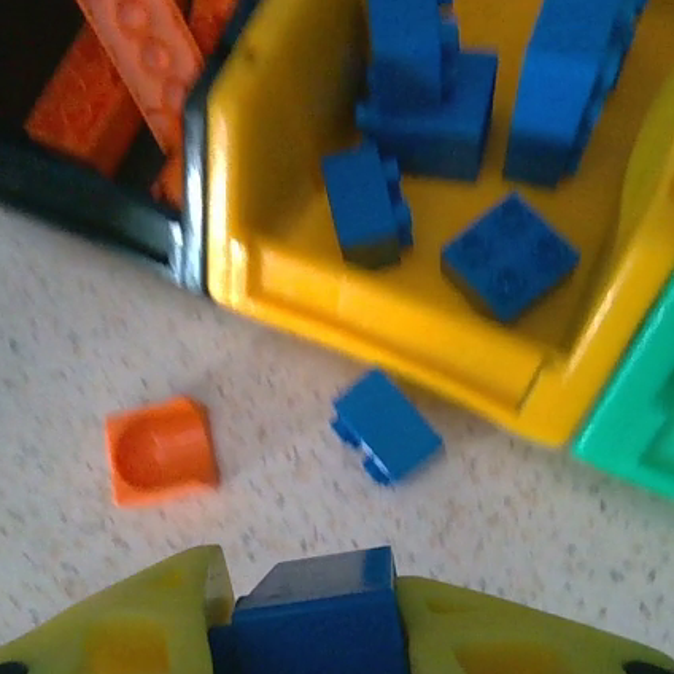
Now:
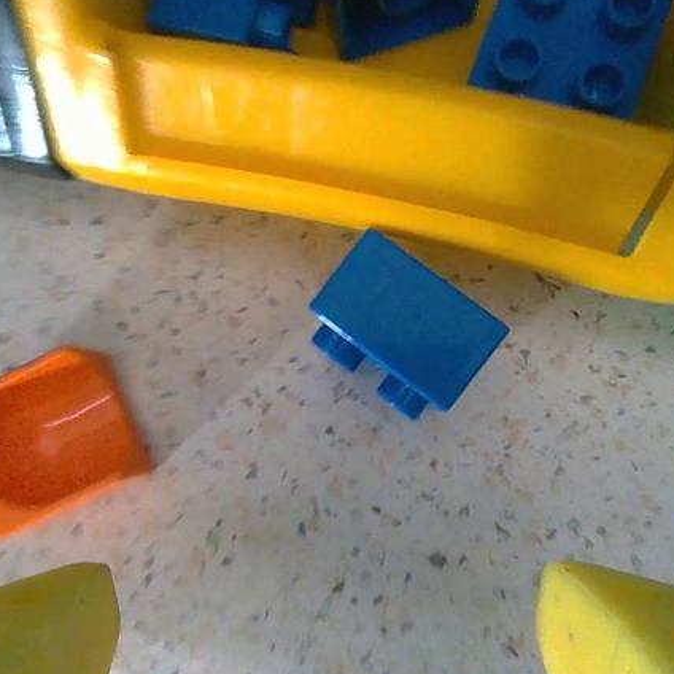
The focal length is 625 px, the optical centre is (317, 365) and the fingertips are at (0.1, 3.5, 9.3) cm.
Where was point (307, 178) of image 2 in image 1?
[345, 330]
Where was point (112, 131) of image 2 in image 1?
[240, 283]
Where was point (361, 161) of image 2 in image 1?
[374, 327]
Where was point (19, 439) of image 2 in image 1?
[144, 448]
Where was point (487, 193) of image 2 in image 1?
[442, 360]
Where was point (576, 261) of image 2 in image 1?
[488, 410]
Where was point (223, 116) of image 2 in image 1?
[302, 288]
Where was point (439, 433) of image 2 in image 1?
[405, 502]
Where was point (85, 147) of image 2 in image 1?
[223, 289]
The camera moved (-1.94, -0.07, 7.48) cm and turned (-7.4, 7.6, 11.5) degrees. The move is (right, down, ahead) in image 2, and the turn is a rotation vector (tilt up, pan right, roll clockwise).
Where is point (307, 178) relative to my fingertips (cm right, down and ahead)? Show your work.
Match in image 1: (345, 330)
Lens distortion: small
With the camera's turn undone = (345, 330) rotated by (7.4, -7.6, -11.5) degrees = (246, 252)
Parallax in y = 252 - 178 = 74 px
Pixels from centre = 252 - 365 = -113 px
Depth = (focal length × move down - pixels from centre × move ahead) / parallax = (625 × (-0.07) - (-113) × 7.48) / 74 = (-43.75 - (-845.24)) / 74 = 801.49 / 74 = 10.8 cm
Right of the camera = (x - centre x) × depth / focal length = (307 - 317) × 10.8 / 625 = -0.2 cm
Down from the camera = (y - centre y) × depth / focal length = (178 - 365) × 10.8 / 625 = -3.2 cm
Offset = (right, down, depth) - fingertips = (-0.2, -3.2, 10.8) - (0.1, 3.5, 9.3) = (-0.3, -6.7, 1.5) cm
Between the fingers? no
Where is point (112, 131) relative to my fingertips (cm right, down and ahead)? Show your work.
Match in image 1: (240, 283)
Lens distortion: small
With the camera's turn undone = (240, 283) rotated by (7.4, -7.6, -11.5) degrees = (127, 223)
Parallax in y = 223 - 131 = 92 px
Pixels from centre = 223 - 365 = -142 px
Depth = (focal length × move down - pixels from centre × move ahead) / parallax = (625 × (-0.07) - (-142) × 7.48) / 92 = (-43.75 - (-1062.16)) / 92 = 1018.41 / 92 = 11.1 cm
Right of the camera = (x - centre x) × depth / focal length = (112 - 317) × 11.1 / 625 = -3.6 cm
Down from the camera = (y - centre y) × depth / focal length = (131 - 365) × 11.1 / 625 = -4.2 cm
Offset = (right, down, depth) - fingertips = (-3.6, -4.2, 11.1) - (0.1, 3.5, 9.3) = (-3.7, -7.7, 1.8) cm
Between the fingers? no
